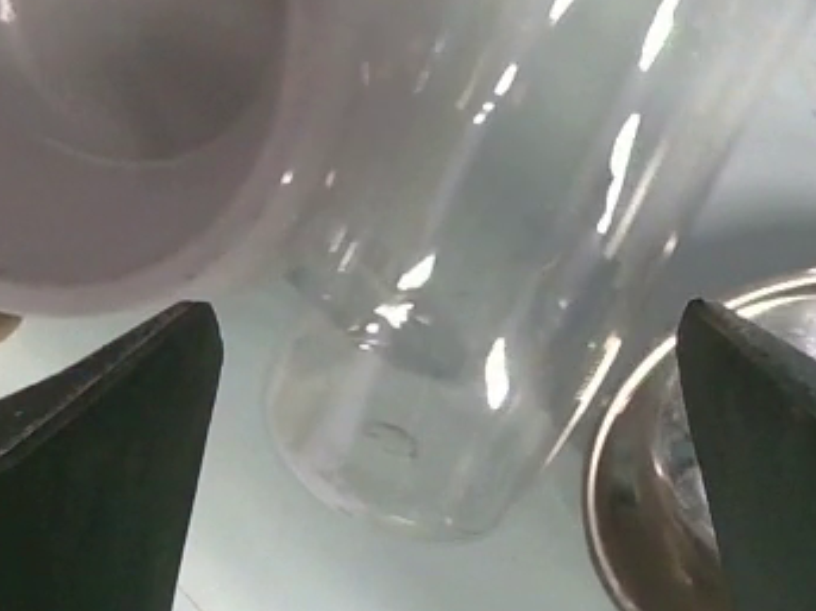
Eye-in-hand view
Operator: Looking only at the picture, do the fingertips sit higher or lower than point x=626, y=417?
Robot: The fingertips are higher in the picture.
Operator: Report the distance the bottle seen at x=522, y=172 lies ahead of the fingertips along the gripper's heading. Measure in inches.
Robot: 2.9 inches along the approach axis.
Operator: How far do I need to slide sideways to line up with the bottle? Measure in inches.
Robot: 0.7 inches right, more or less.
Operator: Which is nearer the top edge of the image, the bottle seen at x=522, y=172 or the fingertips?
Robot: The bottle seen at x=522, y=172 is nearer the top of the image than the fingertips.
